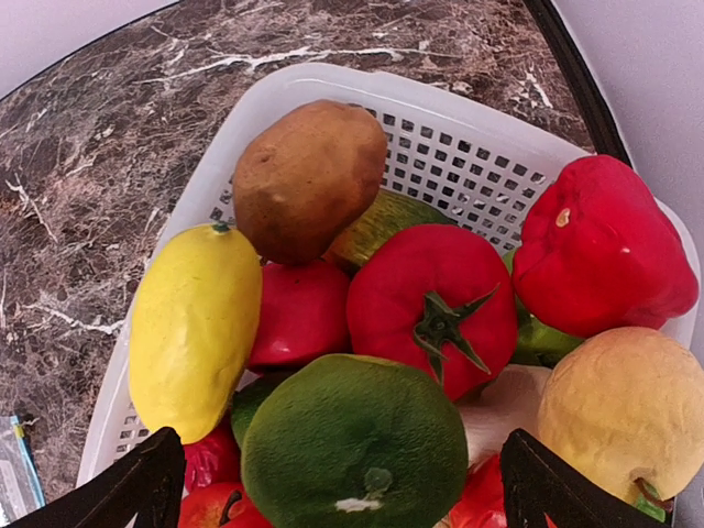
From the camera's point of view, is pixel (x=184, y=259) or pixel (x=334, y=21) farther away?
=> Of pixel (x=334, y=21) and pixel (x=184, y=259), the more remote from the camera is pixel (x=334, y=21).
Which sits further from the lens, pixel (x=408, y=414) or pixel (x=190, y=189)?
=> Between pixel (x=190, y=189) and pixel (x=408, y=414), the one lying at greater depth is pixel (x=190, y=189).
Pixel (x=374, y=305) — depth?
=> The estimated depth of pixel (x=374, y=305) from the camera is 15.3cm.
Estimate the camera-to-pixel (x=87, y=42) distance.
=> From where the picture was taken, pixel (x=87, y=42) is about 37.9cm away.
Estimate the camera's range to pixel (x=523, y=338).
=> Along the camera's viewing axis, pixel (x=523, y=338) is 17.1cm out.
